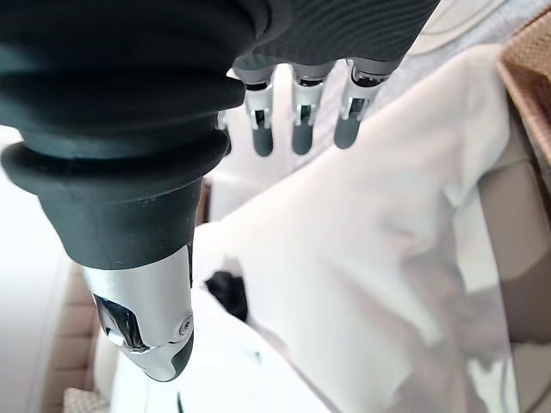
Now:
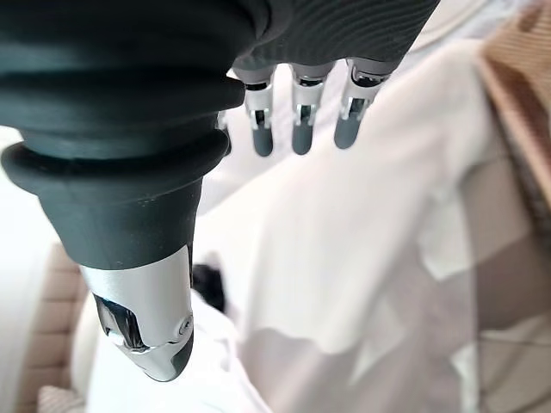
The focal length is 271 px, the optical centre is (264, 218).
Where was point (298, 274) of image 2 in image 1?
[316, 282]
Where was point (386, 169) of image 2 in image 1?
[404, 177]
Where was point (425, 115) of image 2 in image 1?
[443, 121]
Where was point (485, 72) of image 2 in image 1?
[505, 77]
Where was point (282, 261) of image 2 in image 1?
[300, 269]
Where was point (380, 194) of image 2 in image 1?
[397, 202]
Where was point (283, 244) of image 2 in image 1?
[301, 253]
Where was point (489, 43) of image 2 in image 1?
[509, 47]
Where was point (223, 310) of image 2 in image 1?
[245, 318]
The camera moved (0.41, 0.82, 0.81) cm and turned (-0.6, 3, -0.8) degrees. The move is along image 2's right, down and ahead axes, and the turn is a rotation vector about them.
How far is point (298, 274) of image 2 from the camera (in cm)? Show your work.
Match in image 1: (316, 282)
Lens distortion: small
Corrected for the turn = (316, 282) rotated by (0.6, -3, 0.8) degrees = (300, 279)
Parallax in y = 279 - 274 = 5 px, too small to triangulate
Estimated depth ≈ 33.0 cm
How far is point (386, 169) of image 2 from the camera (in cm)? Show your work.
Match in image 1: (404, 177)
Lens distortion: small
Corrected for the turn = (404, 177) rotated by (0.6, -3, 0.8) degrees = (387, 177)
Parallax in y = 177 - 169 = 8 px, too small to triangulate
Estimated depth ≈ 35.1 cm
